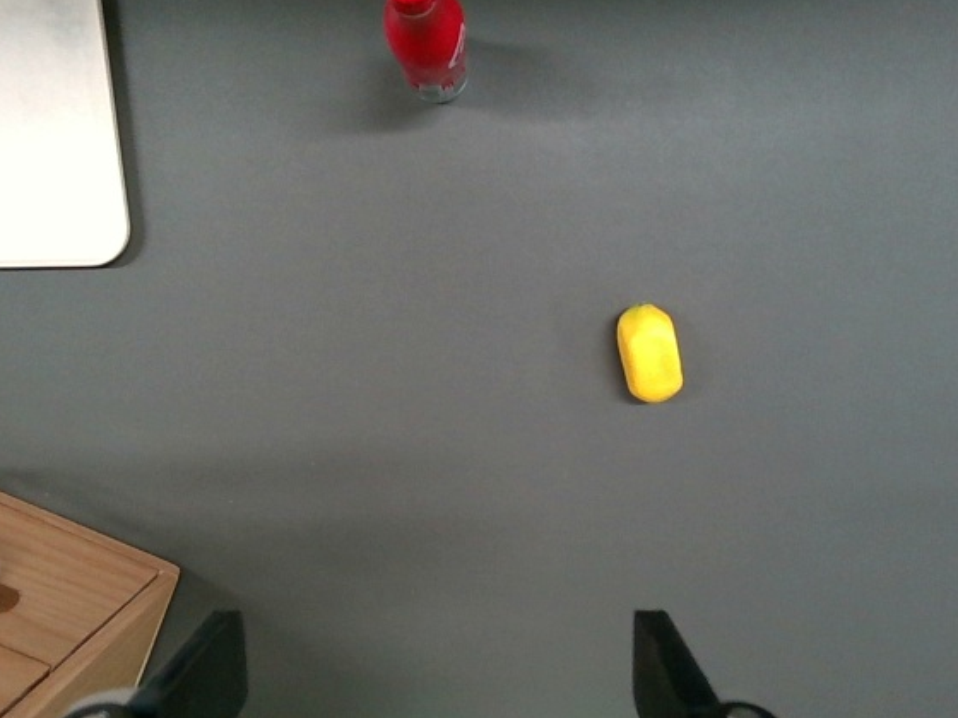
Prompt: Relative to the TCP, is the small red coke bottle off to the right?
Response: No

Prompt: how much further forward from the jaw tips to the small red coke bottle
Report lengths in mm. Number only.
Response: 260

